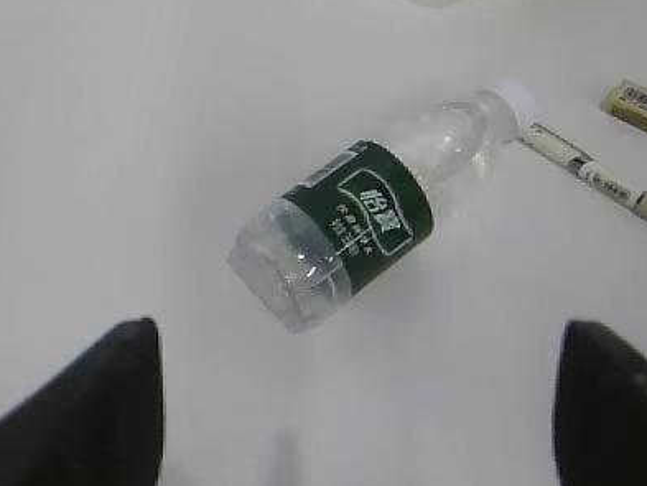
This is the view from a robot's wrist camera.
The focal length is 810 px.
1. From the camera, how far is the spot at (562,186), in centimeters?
43.8 cm
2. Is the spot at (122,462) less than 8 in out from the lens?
yep
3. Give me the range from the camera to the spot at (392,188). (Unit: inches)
14.8 in
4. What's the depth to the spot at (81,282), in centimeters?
42.0 cm
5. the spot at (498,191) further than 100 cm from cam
nope
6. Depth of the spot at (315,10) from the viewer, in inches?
21.0 in
